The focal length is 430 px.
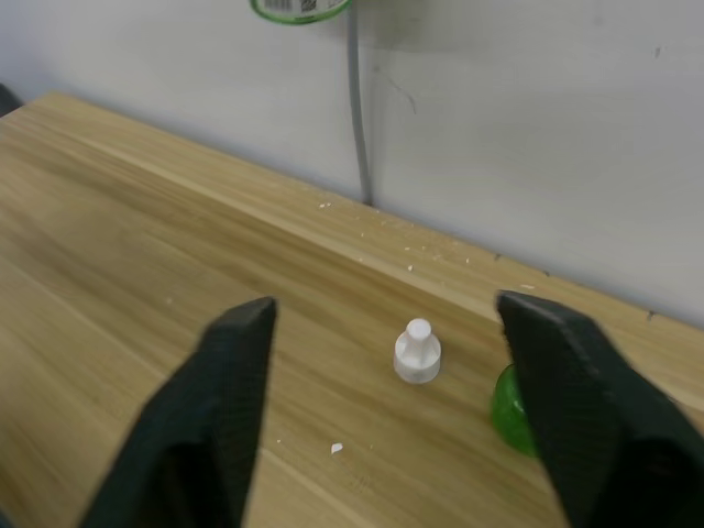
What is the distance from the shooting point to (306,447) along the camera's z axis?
0.232m

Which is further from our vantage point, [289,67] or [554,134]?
[289,67]

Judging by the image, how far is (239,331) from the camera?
84 millimetres

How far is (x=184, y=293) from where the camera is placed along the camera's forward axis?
0.309 meters

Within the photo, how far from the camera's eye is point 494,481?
0.704 ft

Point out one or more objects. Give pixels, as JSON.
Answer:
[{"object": "green bottle", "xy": [298, 8]}]

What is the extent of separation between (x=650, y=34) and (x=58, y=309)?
15.22 inches

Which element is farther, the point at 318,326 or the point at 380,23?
the point at 318,326

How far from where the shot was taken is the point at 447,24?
0.217 meters

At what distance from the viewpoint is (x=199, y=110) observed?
407 millimetres

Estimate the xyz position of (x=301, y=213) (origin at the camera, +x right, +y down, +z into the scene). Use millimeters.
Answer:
(-41, -38, 351)

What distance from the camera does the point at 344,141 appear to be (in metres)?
0.323

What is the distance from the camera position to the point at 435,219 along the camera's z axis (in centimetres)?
32.7

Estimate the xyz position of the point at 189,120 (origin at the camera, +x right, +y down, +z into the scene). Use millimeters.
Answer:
(-163, -141, 428)

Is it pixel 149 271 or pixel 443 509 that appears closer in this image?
pixel 443 509

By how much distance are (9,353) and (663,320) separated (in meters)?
0.432

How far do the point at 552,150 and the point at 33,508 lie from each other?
0.340 m

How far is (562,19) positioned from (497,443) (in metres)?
0.208
